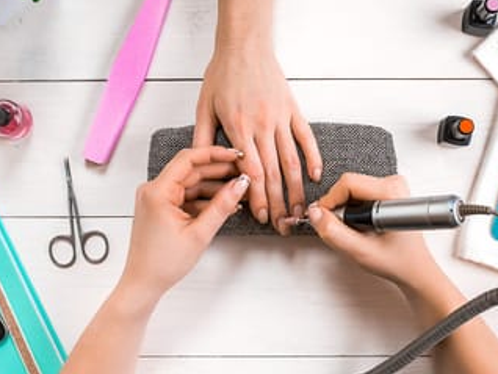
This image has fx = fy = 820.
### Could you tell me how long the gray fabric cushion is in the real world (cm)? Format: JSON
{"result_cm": 21.5}

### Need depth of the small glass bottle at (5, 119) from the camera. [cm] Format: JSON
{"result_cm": 72.6}

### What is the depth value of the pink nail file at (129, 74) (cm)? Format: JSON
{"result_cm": 75.2}

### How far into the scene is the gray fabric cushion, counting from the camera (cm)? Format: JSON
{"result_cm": 71.2}

